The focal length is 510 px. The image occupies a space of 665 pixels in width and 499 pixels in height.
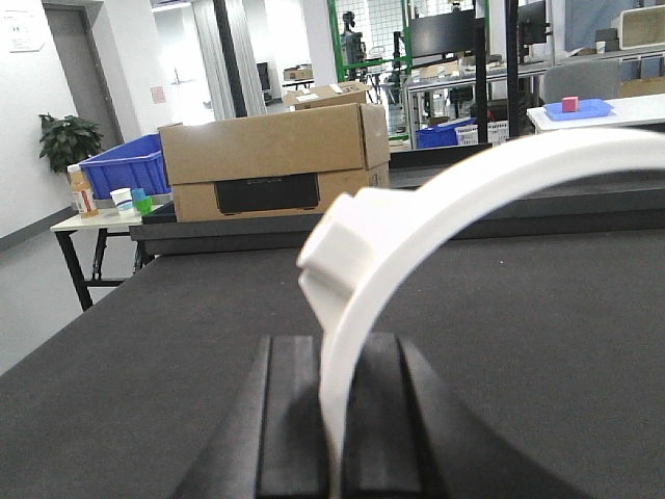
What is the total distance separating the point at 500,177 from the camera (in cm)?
8.1

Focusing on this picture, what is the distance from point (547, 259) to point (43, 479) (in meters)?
0.78

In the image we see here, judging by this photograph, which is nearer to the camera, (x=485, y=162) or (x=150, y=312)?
(x=485, y=162)

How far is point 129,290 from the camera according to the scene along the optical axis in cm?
104.9

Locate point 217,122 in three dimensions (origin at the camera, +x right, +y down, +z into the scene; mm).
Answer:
(-238, -233, 1064)

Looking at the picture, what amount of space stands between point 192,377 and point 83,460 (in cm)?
16.3

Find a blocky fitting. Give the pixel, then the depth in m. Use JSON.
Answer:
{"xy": [338, 251], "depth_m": 0.087}

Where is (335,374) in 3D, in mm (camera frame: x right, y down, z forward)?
(0, 23, 86)

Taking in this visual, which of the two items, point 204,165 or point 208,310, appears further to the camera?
point 204,165

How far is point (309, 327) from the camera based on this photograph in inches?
30.96

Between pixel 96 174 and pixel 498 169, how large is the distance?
1966mm

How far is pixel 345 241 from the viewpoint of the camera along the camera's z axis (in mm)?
87

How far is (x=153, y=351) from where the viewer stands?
0.80 m

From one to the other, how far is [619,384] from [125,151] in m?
1.96

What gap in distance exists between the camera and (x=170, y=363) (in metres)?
0.76

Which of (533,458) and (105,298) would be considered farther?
(105,298)

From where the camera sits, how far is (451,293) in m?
0.81

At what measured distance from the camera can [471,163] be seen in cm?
9.6
